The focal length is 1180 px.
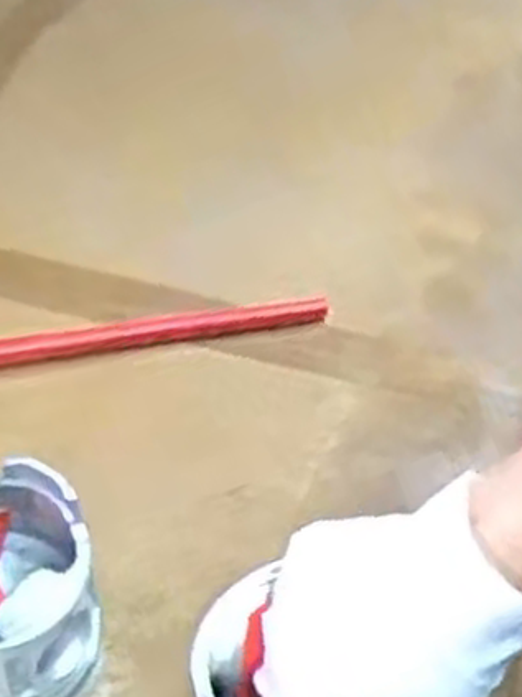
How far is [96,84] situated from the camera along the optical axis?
90.6cm

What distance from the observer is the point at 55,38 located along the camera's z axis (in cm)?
91.8

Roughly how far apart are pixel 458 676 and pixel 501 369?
0.999 feet

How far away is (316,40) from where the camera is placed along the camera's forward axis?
0.938 metres

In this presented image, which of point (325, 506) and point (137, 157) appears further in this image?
point (137, 157)

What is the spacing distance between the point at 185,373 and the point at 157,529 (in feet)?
0.339

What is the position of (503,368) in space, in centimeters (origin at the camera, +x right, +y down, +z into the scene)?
(14.0, 1.2, 67.5)

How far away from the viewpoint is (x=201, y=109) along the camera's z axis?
36.12 inches

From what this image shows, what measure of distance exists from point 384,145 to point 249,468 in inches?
12.75

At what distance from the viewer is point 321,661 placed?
423mm

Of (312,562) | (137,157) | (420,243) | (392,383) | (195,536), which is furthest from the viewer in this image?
(137,157)

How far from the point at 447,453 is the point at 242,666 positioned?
8.89 inches

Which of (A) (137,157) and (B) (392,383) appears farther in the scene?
(A) (137,157)

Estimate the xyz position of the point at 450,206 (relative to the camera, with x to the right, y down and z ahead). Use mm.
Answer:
(128, -95, 799)

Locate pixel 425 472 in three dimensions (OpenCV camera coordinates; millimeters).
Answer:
(89, 67, 632)

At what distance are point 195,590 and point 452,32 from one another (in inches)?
22.26

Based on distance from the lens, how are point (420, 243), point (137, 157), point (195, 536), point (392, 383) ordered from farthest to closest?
point (137, 157) → point (420, 243) → point (392, 383) → point (195, 536)

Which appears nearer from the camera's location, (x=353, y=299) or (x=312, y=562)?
(x=312, y=562)

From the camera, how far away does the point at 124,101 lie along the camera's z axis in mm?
909

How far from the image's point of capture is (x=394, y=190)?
0.811m

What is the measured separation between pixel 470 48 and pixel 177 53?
0.768 ft

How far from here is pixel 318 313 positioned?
69.9 centimetres

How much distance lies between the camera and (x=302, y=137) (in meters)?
0.880
